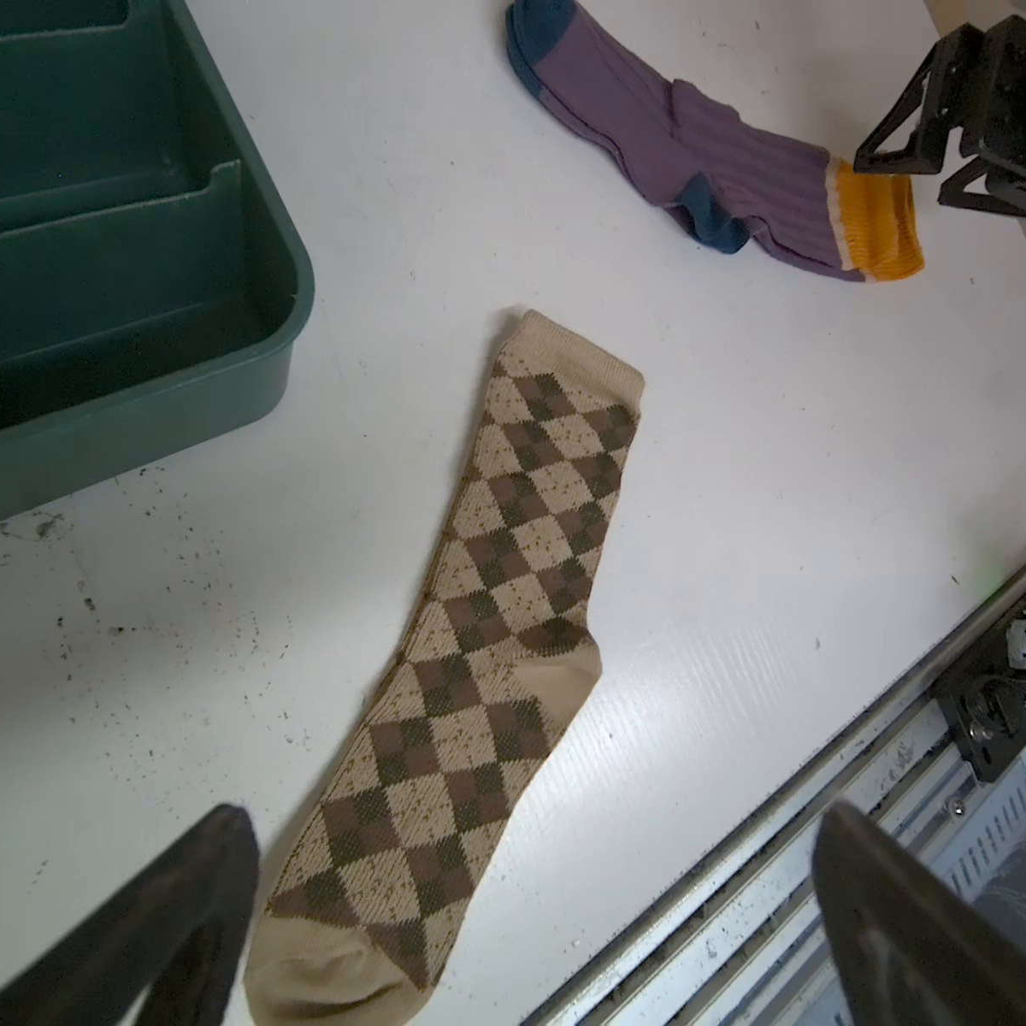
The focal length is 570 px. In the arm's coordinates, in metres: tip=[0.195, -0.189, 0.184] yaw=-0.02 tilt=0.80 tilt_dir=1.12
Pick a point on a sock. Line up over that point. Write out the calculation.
Sock: pixel (496, 668)
Going straight down, the gripper lands at: (378, 737)
Error right in the picture ≈ 0.050 m
Error up in the picture ≈ 0.027 m
Picture right, in the arm's axes = (cos(yaw), sin(yaw)) = (cos(-0.02), sin(-0.02)) = (1.000, -0.020)
Picture up, in the arm's axes = (-sin(yaw), cos(yaw)) = (0.020, 1.000)
Move = error right * picture right + error up * picture up = 0.050 * (1.000, -0.020) + 0.027 * (0.020, 1.000) = (0.051, 0.026) m
Target = tip + move = (0.195, -0.189) + (0.051, 0.026) = (0.246, -0.163) m
Length of the move = sqrt(0.051^2 + 0.026^2) = 0.057 m
Lined up to begin with (within 0.02 m)? 0.057 >= 0.02, so no
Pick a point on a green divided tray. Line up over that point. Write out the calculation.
Green divided tray: pixel (17, 265)
Going straight down, the gripper lands at: (378, 737)
Error right in the picture ≈ -0.129 m
Error up in the picture ≈ 0.144 m
Picture right, in the arm's axes = (cos(yaw), sin(yaw)) = (cos(-0.02), sin(-0.02)) = (1.000, -0.020)
Picture up, in the arm's axes = (-sin(yaw), cos(yaw)) = (0.020, 1.000)
Move = error right * picture right + error up * picture up = -0.129 * (1.000, -0.020) + 0.144 * (0.020, 1.000) = (-0.126, 0.147) m
Target = tip + move = (0.195, -0.189) + (-0.126, 0.147) = (0.069, -0.042) m
Length of the move = sqrt((-0.126)^2 + 0.147^2) = 0.194 m
Lined up to begin with (within 0.02 m)? 0.194 >= 0.02, so no
